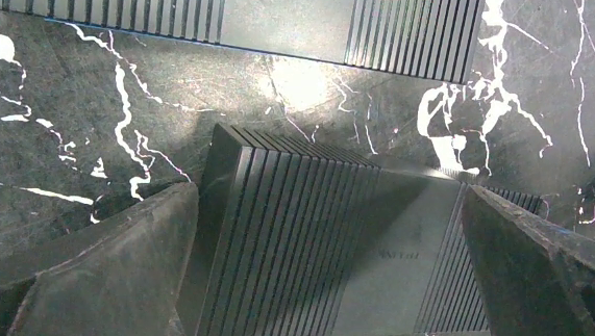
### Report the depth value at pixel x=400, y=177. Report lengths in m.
0.155 metres, roughly.

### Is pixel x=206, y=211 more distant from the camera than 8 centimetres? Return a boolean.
true

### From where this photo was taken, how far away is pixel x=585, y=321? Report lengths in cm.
Somewhere near 7.6 centimetres.

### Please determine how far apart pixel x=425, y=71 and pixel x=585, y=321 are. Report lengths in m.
About 0.094 metres apart.

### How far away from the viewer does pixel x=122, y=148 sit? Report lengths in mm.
143 millimetres or so.

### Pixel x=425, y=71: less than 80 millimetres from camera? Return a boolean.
false

